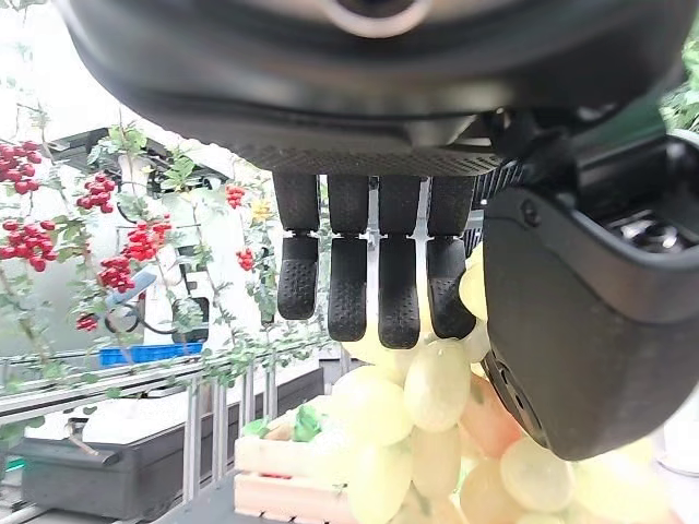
Operator: delta depth pixel column 495, row 409 vs pixel column 297, row 86? Answer in cm. Reply in plain English.
Robot: It's 6.9 centimeters deeper.
Operator: Pixel column 494, row 153 is how far from the camera? Answer in cm. Reply in plain English.
Robot: The depth is 6.6 centimeters.
Operator: Tell me the distance from the viewpoint to pixel column 459, row 370. Answer in cm. Reply in plain English.
Robot: About 11.0 centimeters from the camera.
Operator: How far is pixel column 591, row 497 from where the picture was taken? Answer in cm. Reply in plain English.
Robot: About 11.1 centimeters from the camera.
Operator: Could you estimate how far pixel column 481, row 344 is from the camera? Answer in cm. Reply in plain English.
Robot: Estimated at 11.2 centimeters.
